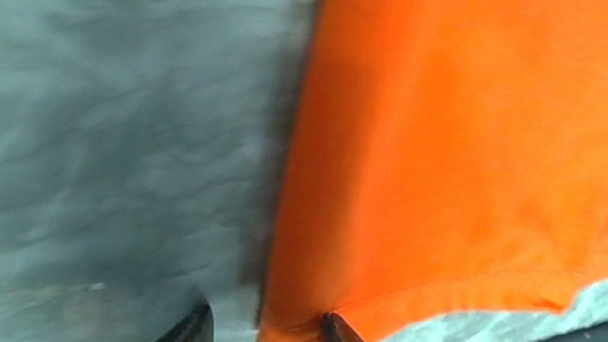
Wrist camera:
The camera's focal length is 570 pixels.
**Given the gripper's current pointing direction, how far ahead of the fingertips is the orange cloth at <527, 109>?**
I'd say 0.036 m.

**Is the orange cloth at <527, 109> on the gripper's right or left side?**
Going by the photo, right.

